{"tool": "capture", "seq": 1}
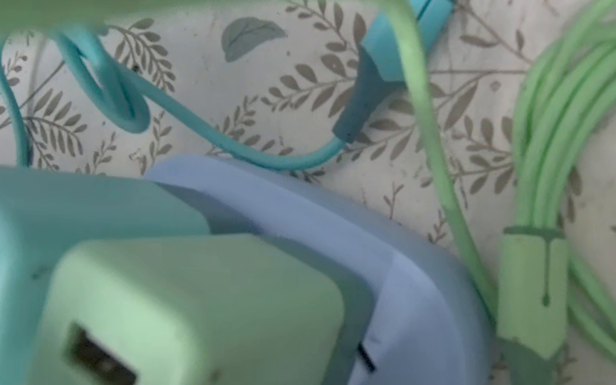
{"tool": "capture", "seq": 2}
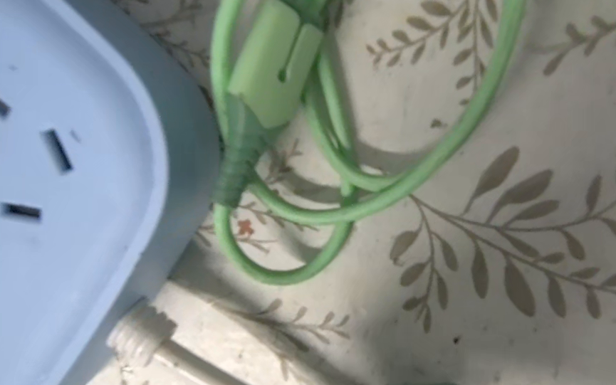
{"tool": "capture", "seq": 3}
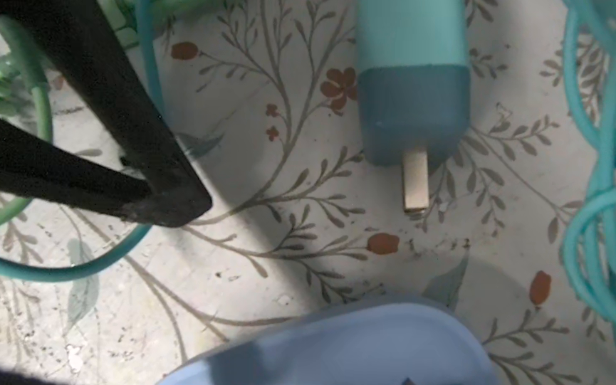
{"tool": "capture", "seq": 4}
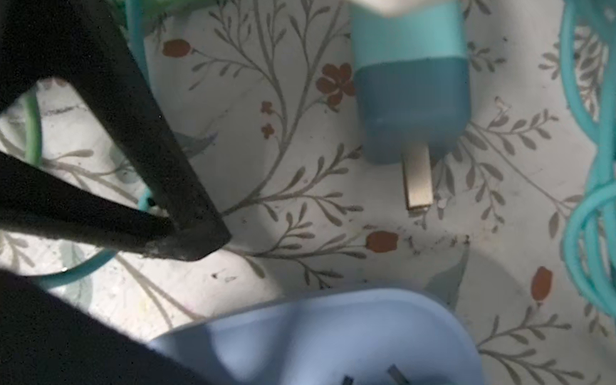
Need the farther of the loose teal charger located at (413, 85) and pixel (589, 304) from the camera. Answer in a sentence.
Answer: The more distant is pixel (589, 304).
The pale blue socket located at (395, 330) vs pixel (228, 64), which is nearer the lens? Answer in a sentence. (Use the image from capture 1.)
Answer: The closer one is the pale blue socket located at (395, 330).
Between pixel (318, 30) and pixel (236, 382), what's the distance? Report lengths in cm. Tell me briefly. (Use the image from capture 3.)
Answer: Close to 10.2 cm.
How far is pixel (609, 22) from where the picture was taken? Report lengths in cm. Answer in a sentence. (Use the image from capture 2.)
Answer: It's about 10.0 cm away.
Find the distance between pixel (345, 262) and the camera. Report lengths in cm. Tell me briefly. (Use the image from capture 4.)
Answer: 14.6 cm.
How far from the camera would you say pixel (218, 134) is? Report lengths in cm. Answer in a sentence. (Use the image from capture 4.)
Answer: The depth is 15.7 cm.
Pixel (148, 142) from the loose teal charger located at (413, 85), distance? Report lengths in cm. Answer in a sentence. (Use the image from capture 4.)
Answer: I get 5.9 cm.
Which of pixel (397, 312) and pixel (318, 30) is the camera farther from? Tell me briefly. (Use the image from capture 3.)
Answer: Pixel (318, 30), I'd say.
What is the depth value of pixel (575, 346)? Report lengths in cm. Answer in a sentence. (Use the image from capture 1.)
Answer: I'd estimate 9.6 cm.
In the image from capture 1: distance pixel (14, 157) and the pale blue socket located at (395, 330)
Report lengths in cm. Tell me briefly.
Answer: Around 18.5 cm, point to point.
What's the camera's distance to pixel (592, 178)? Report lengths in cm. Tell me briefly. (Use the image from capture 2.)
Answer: Roughly 10.4 cm from the viewpoint.
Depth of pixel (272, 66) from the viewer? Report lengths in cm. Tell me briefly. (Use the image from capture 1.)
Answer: About 14.6 cm from the camera.
